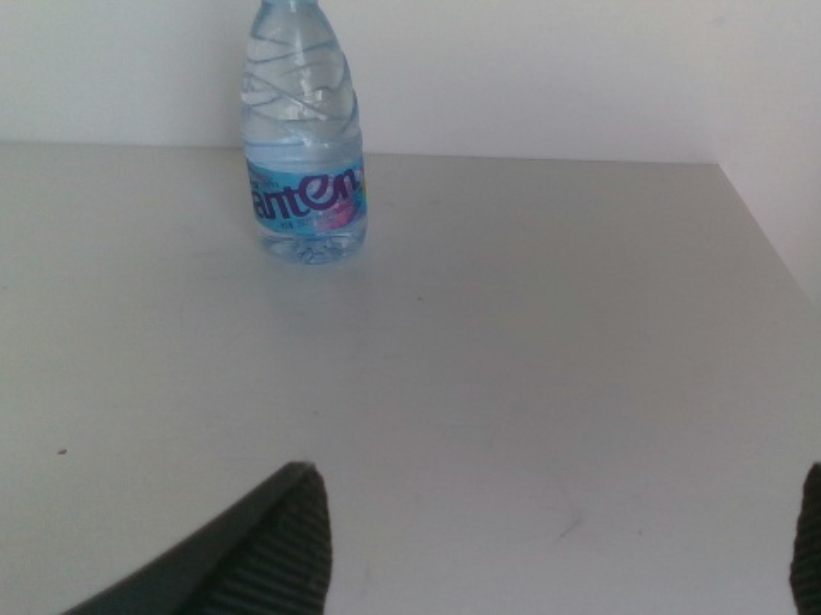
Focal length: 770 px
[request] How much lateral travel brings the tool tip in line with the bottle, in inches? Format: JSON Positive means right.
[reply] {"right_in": -5.2}
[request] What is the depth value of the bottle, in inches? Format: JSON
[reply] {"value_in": 16.8}
